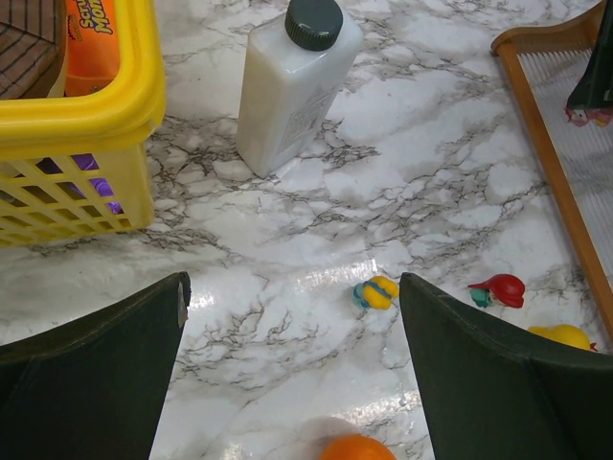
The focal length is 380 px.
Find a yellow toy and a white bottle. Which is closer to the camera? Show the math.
Yellow toy: at (375, 292), depth ≈ 33.5 cm
White bottle: at (301, 53), depth ≈ 23.8 cm
Comparison: 23.8 < 33.5
Answer: white bottle
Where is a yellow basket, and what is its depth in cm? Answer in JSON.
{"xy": [107, 124], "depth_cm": 12.2}
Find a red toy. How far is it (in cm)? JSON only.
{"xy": [508, 287], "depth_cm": 37.0}
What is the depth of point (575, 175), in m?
0.490
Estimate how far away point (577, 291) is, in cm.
44.5
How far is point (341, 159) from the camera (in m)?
0.415
